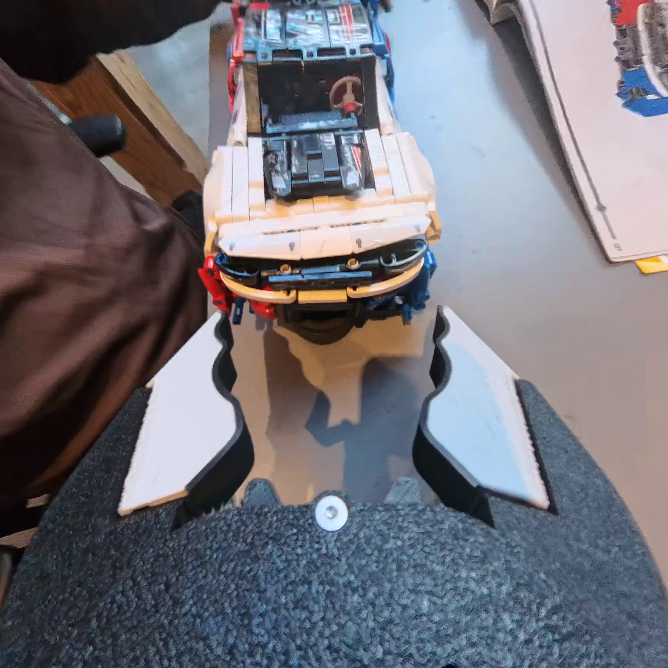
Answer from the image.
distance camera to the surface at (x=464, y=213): 0.195 m
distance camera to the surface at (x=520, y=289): 0.169 m
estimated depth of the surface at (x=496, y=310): 0.168 m
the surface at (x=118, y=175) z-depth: 1.237 m
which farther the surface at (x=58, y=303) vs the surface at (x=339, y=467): the surface at (x=58, y=303)
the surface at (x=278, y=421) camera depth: 0.179 m
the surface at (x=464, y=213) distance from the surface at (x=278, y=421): 0.189 m
